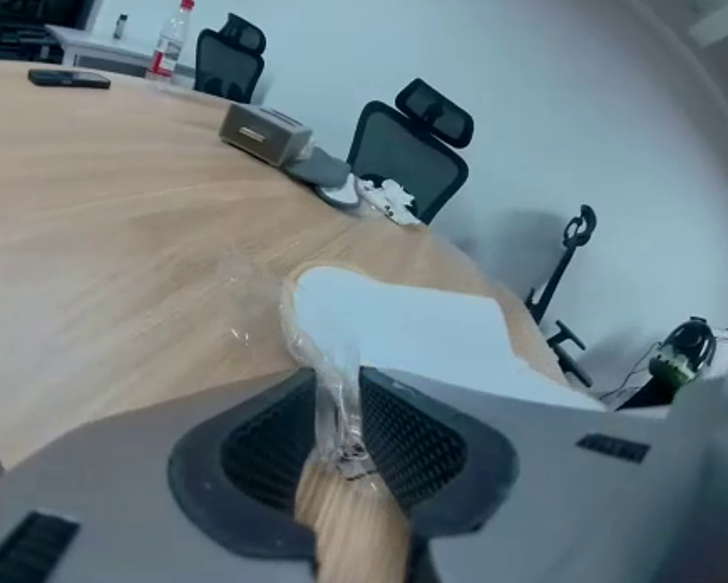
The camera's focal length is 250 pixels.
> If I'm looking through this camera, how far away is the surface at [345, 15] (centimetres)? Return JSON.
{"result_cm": 101.3}
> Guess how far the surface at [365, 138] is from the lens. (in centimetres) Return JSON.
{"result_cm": 87.2}
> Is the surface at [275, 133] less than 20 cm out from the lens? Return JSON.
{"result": false}
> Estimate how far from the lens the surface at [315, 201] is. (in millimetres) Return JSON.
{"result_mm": 360}
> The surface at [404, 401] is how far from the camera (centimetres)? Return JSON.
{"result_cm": 8.8}
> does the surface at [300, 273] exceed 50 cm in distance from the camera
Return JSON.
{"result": false}
